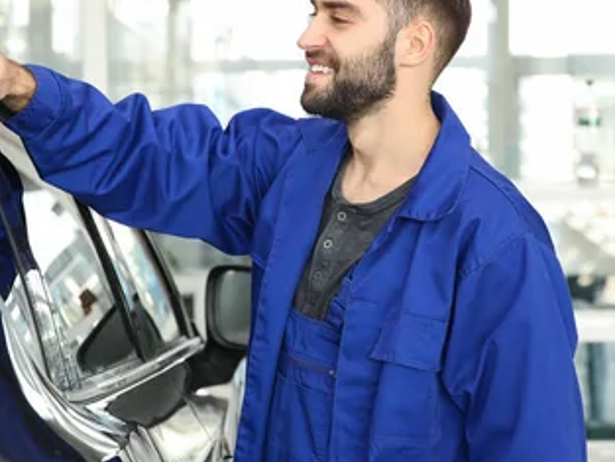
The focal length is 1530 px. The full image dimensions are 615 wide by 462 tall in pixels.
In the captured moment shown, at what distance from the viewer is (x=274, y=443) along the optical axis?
223 centimetres

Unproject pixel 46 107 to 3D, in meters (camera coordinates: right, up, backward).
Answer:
(-0.39, 0.18, -2.29)

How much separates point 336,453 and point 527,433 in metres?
0.26

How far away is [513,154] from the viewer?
213 inches

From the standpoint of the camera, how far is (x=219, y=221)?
8.36 feet

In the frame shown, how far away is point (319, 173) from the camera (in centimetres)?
235

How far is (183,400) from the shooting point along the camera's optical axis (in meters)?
2.62

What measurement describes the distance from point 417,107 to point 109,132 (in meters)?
0.48

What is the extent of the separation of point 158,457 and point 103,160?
1.77 ft

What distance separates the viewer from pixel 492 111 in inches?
213

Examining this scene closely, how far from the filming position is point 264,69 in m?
5.47

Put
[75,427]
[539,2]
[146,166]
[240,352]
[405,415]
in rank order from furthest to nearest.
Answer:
[539,2] > [240,352] > [146,166] > [405,415] > [75,427]

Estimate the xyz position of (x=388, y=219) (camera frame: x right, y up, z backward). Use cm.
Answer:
(12, 2, -225)

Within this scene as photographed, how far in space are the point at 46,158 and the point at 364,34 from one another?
1.71ft

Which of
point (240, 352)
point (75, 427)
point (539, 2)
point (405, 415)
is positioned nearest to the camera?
point (75, 427)

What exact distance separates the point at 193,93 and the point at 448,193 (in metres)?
3.41

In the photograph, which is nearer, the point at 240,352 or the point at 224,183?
the point at 224,183

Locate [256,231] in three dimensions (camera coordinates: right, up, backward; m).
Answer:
(-0.08, 0.00, -2.38)

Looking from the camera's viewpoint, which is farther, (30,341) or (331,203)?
(331,203)

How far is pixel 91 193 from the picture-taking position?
241 centimetres

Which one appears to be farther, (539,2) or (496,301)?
(539,2)

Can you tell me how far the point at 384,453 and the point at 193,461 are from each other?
17.5 inches

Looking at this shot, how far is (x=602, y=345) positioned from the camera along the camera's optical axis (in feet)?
17.9
